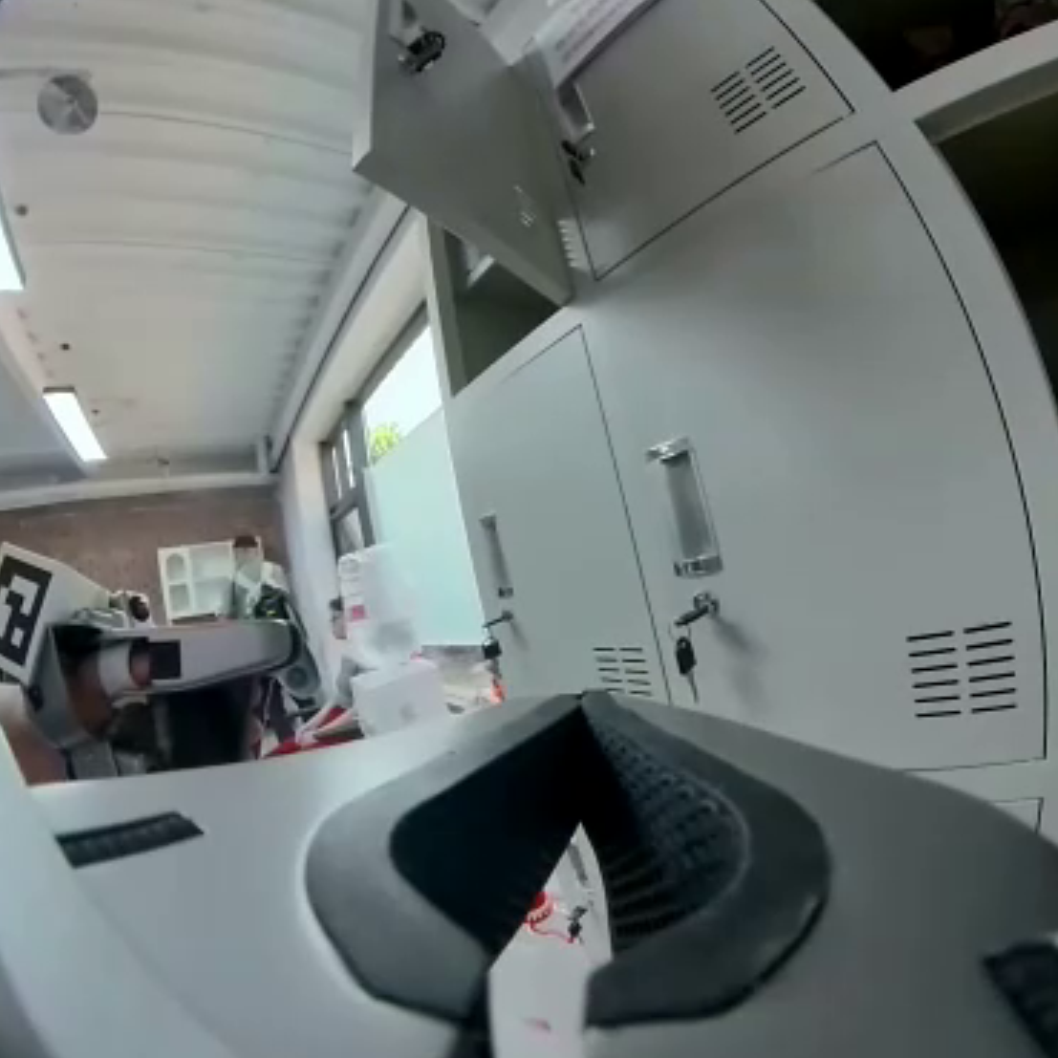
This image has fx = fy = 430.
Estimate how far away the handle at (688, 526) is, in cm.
34.4
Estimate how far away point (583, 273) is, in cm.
40.7
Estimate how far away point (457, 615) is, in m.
2.22
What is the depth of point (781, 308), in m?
0.28
